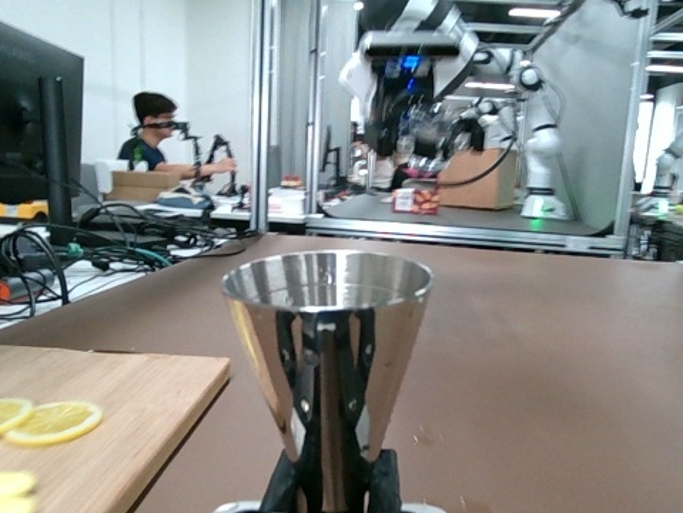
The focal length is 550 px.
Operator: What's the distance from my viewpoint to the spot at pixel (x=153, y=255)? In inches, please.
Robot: 42.5
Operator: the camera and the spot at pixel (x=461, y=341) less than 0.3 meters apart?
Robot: No
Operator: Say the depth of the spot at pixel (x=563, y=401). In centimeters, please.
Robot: 49.7
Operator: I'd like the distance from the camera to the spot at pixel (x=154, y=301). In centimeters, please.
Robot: 79.1
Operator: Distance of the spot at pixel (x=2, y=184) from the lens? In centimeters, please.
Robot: 102.3
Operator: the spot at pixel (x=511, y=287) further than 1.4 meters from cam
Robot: No
